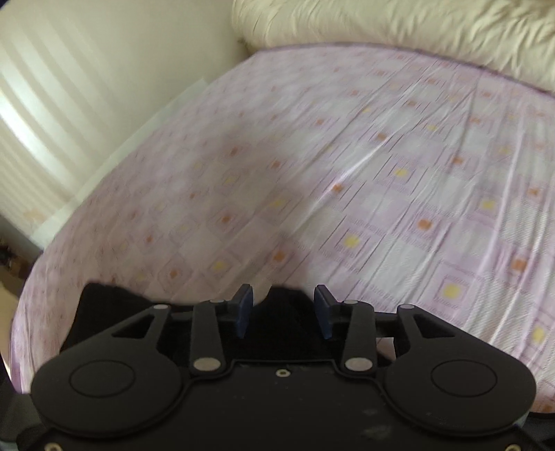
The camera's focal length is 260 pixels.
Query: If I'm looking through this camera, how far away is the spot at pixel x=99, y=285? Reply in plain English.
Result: The camera sees the spot at pixel x=99, y=285 at a depth of 27.1 cm.
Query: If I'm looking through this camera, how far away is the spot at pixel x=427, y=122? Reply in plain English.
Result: The camera sees the spot at pixel x=427, y=122 at a depth of 23.5 cm.
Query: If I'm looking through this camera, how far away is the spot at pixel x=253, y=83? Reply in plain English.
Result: The camera sees the spot at pixel x=253, y=83 at a depth of 47.4 cm.
